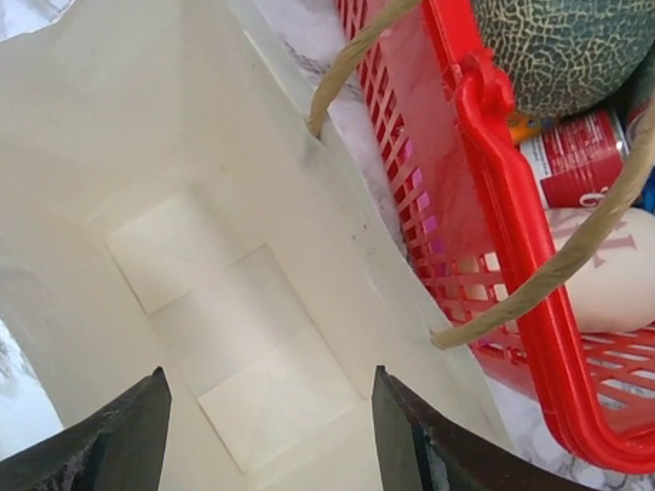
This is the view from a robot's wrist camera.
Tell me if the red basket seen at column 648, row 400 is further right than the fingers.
yes

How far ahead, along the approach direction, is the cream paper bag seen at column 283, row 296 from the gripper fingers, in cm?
21.1 cm

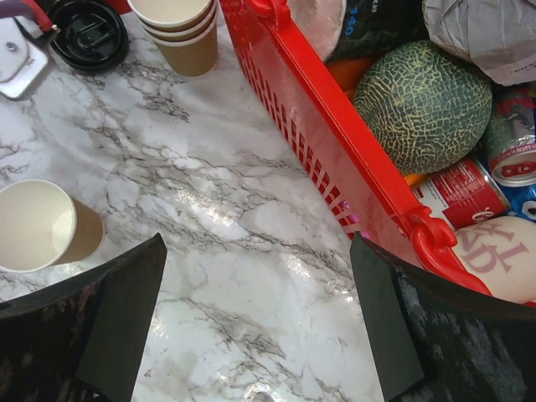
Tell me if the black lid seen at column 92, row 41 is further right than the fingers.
no

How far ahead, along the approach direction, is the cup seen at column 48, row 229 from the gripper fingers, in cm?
14.3 cm

